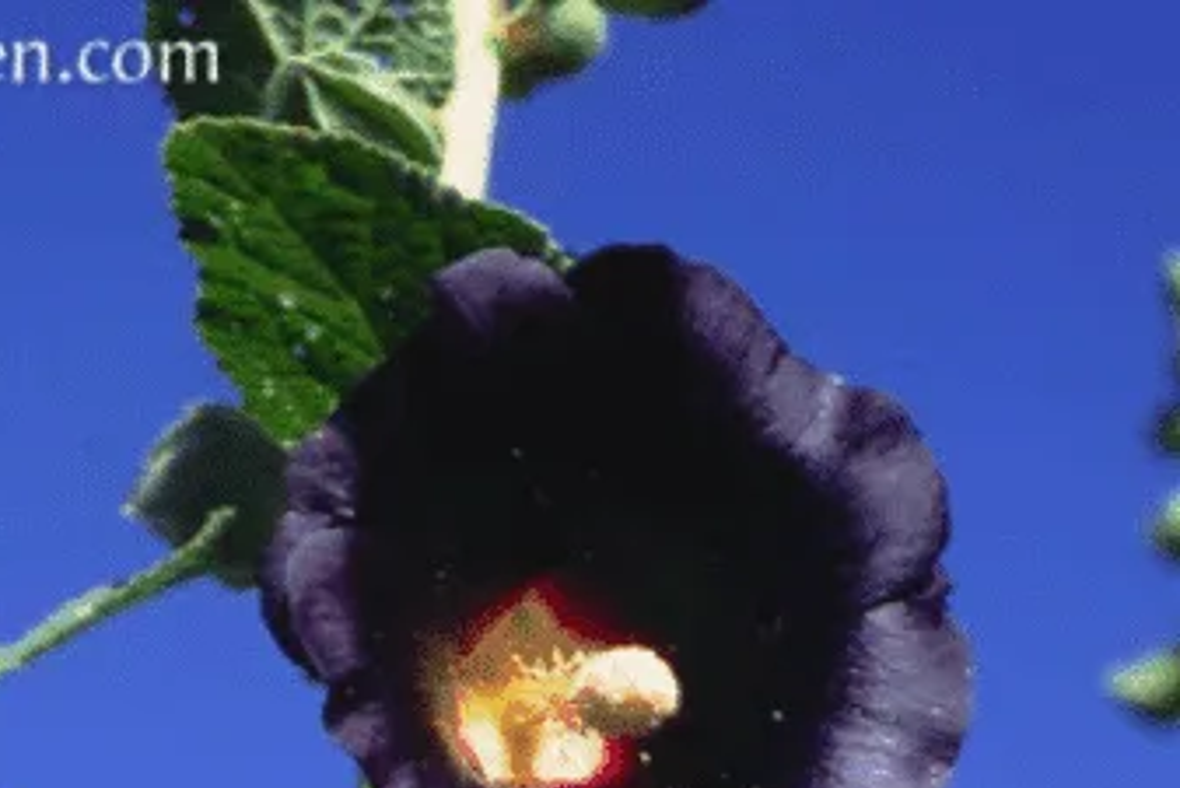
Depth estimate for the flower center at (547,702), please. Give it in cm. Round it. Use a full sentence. From where the picture was taken, the flower center at (547,702) is about 56 cm away.
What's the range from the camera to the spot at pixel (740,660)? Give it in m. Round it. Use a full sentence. Seen from the camera, the spot at pixel (740,660) lies at a depth of 0.57 m.
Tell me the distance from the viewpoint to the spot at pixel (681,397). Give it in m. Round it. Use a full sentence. The distance between the lens and the spot at pixel (681,397) is 0.56 m.
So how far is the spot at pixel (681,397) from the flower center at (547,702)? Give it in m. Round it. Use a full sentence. The flower center at (547,702) lies at a distance from the spot at pixel (681,397) of about 0.04 m.
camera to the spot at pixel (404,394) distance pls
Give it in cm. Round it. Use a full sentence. The camera sees the spot at pixel (404,394) at a depth of 55 cm.
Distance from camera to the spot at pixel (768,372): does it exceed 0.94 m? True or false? False.
